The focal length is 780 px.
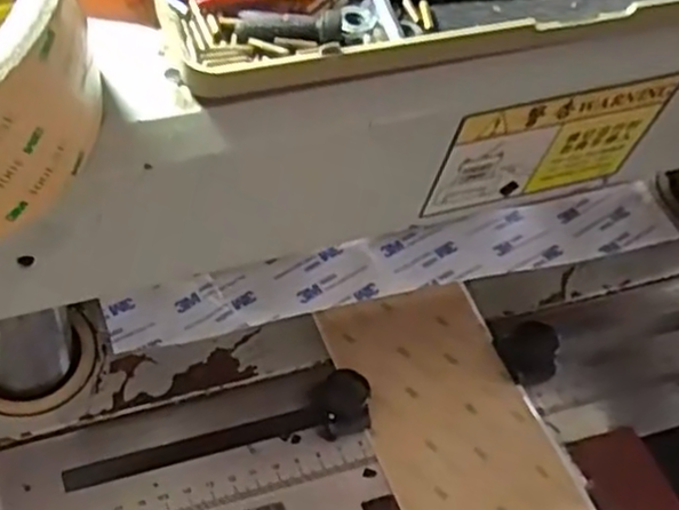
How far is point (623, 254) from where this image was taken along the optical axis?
447 mm

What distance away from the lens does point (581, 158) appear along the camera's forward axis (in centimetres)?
32.5

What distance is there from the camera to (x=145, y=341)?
0.353 metres

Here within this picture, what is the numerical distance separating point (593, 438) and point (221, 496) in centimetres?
17.0

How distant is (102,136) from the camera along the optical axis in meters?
0.218

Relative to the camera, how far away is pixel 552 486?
1.148 ft

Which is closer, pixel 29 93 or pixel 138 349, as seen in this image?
pixel 29 93

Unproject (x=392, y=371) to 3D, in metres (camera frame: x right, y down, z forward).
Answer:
(0.022, 0.055, 0.369)

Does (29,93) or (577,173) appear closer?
(29,93)

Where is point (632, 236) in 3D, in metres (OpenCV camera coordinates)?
(0.147, -0.006, 0.453)

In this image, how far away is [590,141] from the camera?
0.317m

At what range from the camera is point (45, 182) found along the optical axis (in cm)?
19.7

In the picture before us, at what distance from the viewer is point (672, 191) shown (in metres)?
0.481

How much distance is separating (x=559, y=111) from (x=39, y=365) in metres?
0.225

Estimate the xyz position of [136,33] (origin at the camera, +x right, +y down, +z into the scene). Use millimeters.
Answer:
(-64, -68, 244)

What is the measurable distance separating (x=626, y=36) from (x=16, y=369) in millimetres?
259

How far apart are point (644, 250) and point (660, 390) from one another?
0.085 metres

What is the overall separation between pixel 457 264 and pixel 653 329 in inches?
3.90

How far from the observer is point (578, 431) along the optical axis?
372 mm

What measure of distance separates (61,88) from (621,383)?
30.5cm
